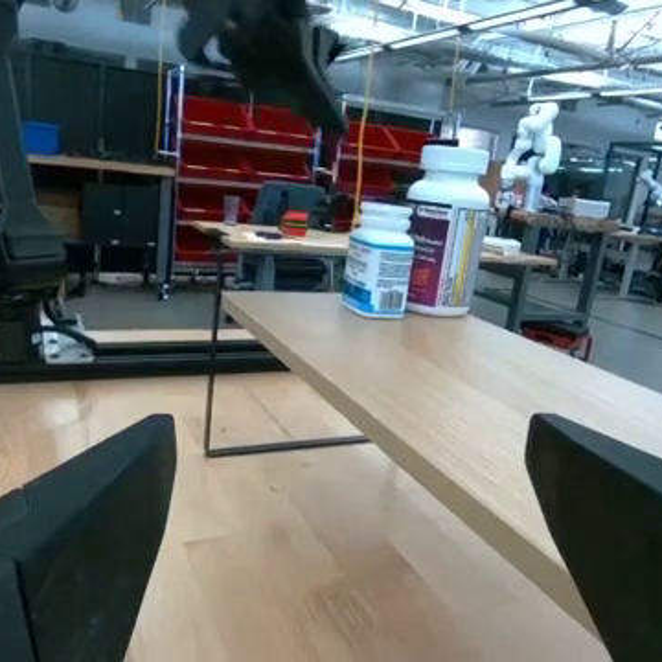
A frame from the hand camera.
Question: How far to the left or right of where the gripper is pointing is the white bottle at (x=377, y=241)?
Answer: Right 51 millimetres.

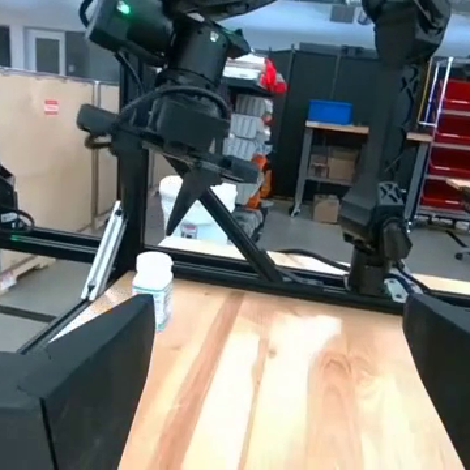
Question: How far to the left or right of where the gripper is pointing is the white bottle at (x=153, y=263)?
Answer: Left 107 millimetres.

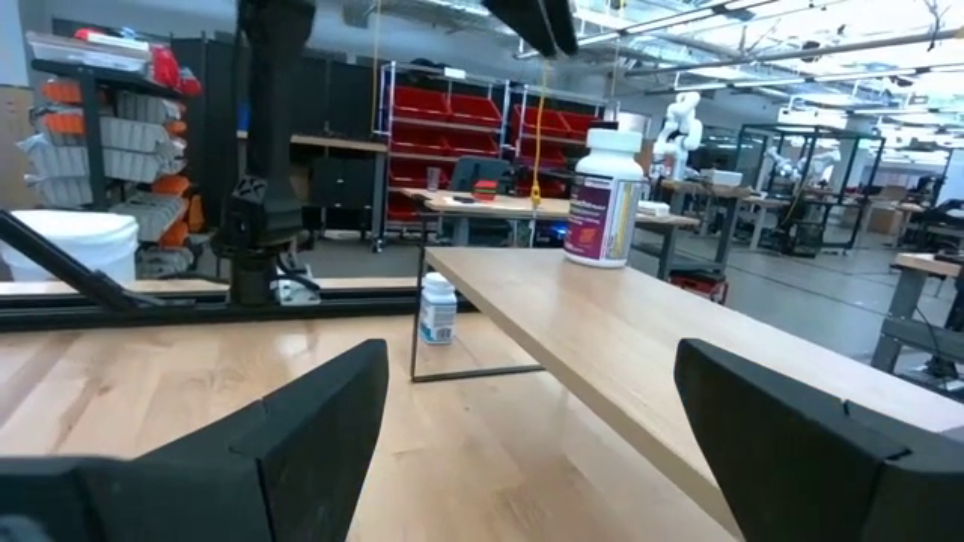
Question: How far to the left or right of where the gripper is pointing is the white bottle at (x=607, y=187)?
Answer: Right 105 millimetres.

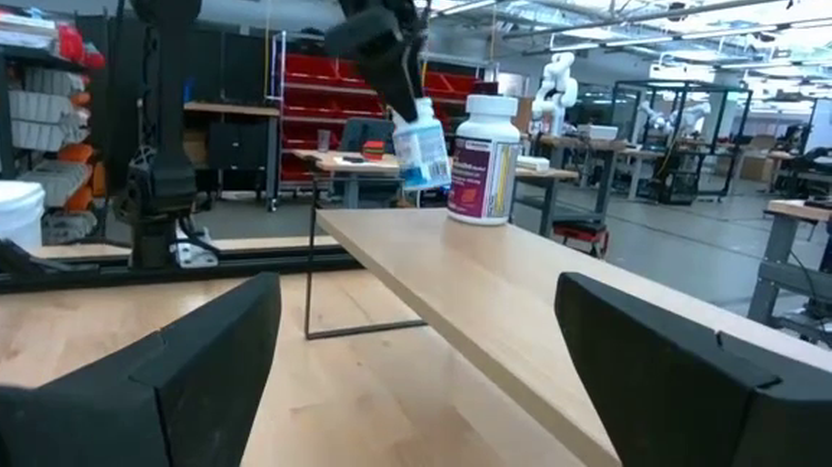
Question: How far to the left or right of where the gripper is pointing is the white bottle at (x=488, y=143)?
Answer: Right 104 millimetres.

